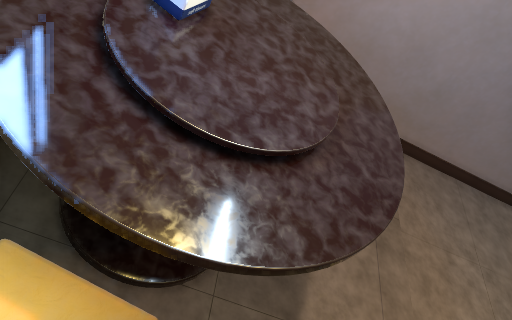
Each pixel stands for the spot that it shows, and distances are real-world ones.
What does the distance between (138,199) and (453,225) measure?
92.06 inches

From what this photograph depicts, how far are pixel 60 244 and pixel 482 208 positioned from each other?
2627mm

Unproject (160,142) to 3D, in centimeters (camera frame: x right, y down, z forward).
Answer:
(-20.8, -3.8, 95.4)

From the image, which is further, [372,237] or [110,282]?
[110,282]

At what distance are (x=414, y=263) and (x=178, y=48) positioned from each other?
1763 mm

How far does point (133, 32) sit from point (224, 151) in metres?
0.370

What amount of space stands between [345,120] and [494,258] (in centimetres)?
188.3

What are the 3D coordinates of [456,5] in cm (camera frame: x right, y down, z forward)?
(100.8, -77.7, 219.8)

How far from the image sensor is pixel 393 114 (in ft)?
8.902

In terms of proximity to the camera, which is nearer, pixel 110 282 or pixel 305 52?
pixel 305 52

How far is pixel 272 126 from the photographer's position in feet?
3.574

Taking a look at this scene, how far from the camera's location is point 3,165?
1585mm

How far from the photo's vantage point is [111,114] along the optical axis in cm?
93.9

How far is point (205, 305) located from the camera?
1609 millimetres

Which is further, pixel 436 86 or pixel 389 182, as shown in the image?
pixel 436 86

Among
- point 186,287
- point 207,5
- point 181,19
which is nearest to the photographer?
point 181,19

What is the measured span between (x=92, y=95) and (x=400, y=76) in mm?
2000

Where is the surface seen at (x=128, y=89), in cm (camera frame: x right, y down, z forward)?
(-29.4, -16.3, 100.8)

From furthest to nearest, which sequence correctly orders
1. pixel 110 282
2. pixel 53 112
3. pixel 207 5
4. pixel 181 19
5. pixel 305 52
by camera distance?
pixel 110 282 → pixel 305 52 → pixel 207 5 → pixel 181 19 → pixel 53 112

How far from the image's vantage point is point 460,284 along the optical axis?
2.350 meters

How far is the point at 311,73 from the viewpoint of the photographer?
133.9 cm

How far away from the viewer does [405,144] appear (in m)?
2.856

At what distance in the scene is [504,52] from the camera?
2.344 metres
